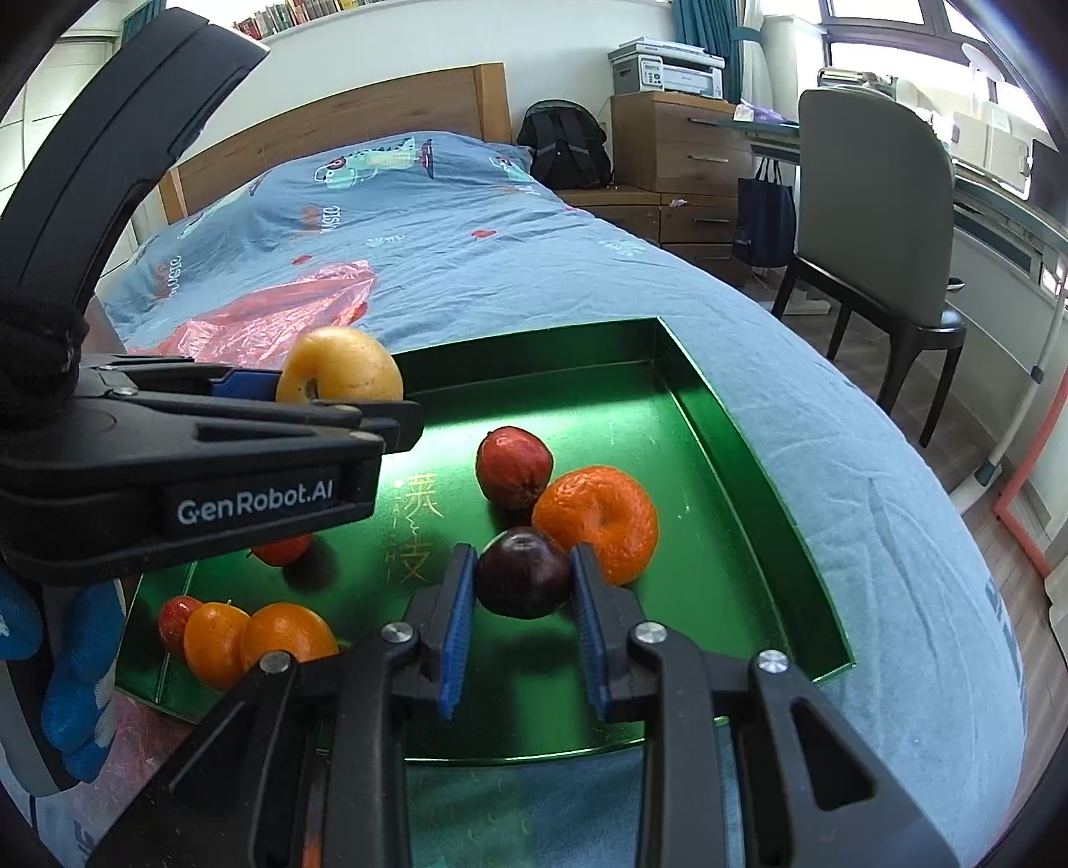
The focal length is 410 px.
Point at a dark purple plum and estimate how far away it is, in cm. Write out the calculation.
Pixel: (524, 571)
Endpoints: (476, 573), (571, 573)
Apparent size = 571 − 476 = 95 px
True size ≈ 2.6 cm
Depth = focal length × true size / apparent size = 410 × 2.6 / 95 = 11.2 cm
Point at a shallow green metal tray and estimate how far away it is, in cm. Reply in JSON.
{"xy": [727, 426], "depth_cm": 16.8}
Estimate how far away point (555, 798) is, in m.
0.10
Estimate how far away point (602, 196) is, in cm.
125.4
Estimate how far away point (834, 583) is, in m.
0.12
